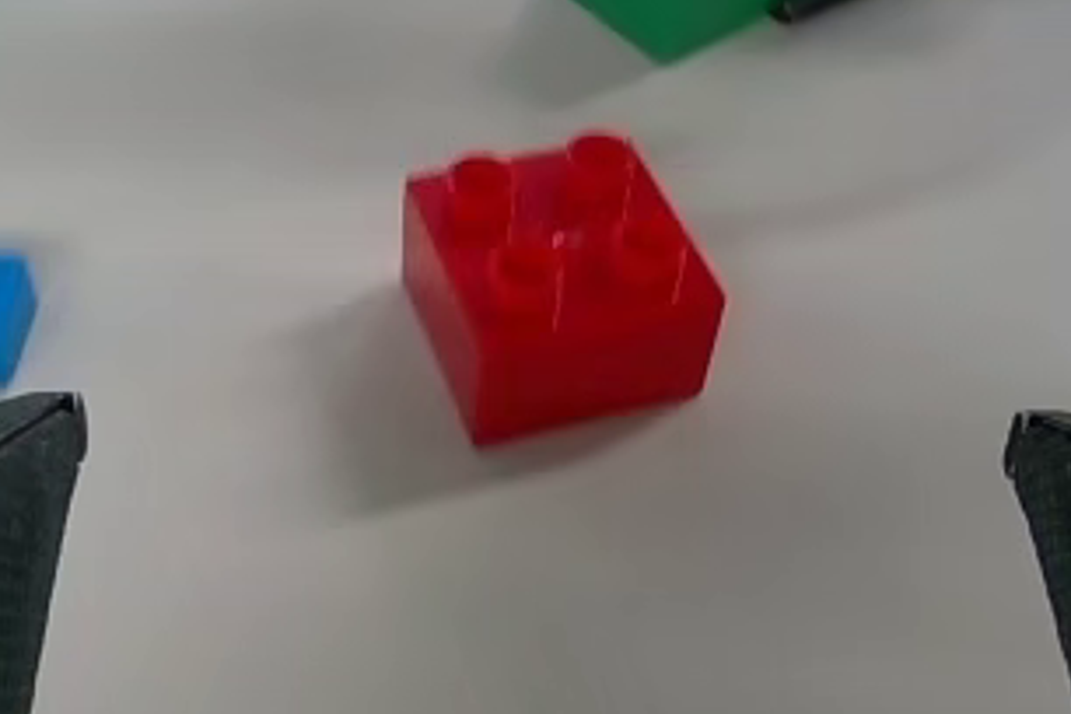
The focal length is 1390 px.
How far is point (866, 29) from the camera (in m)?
0.235
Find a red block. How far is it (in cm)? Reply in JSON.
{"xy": [568, 299], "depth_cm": 17.1}
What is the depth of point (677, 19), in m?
0.224
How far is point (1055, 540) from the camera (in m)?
0.098
